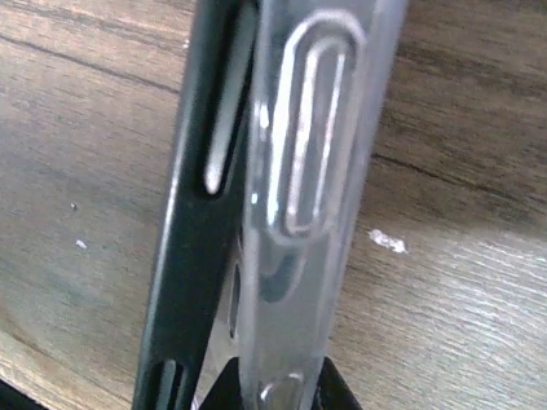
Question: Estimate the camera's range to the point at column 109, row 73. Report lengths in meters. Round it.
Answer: 0.13 m

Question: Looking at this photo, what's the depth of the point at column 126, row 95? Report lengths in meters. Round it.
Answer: 0.13 m

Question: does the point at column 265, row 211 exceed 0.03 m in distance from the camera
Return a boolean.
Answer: True

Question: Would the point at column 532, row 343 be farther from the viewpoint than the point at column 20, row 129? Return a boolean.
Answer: False

